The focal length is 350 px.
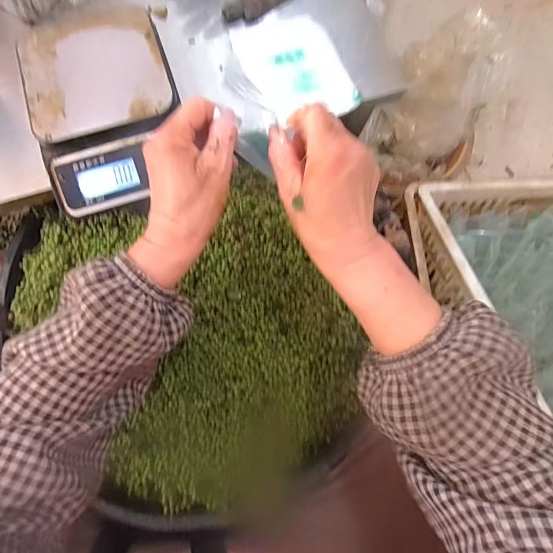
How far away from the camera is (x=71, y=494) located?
0.762ft

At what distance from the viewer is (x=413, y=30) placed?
1000mm

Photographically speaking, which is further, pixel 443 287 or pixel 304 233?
pixel 443 287

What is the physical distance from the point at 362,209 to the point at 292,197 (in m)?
0.050

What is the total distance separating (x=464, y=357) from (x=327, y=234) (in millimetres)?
113

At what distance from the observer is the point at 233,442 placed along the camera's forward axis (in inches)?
15.17

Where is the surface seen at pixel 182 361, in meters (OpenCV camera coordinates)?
(-0.102, 0.089, 0.377)

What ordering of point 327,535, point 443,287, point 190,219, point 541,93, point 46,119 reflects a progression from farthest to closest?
point 541,93
point 443,287
point 327,535
point 46,119
point 190,219

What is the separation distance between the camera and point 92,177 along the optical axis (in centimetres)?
34.6

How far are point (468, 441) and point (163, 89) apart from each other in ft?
1.275

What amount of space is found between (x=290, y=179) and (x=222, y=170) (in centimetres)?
5.0

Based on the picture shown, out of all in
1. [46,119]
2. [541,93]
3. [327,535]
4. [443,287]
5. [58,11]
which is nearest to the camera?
[46,119]

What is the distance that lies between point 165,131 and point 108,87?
0.170m

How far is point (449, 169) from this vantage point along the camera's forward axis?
0.776 metres

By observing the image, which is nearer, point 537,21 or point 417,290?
point 417,290

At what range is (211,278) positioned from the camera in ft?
1.226

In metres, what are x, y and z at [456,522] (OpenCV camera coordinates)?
(0.107, 0.147, 0.237)

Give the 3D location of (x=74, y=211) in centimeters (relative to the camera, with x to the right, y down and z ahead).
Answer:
(-21.2, -6.8, 34.6)

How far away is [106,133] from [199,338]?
234 mm

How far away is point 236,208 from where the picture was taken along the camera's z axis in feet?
1.291

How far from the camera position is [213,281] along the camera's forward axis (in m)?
0.373

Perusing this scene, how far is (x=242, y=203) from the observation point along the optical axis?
1.299ft

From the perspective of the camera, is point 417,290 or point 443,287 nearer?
point 417,290
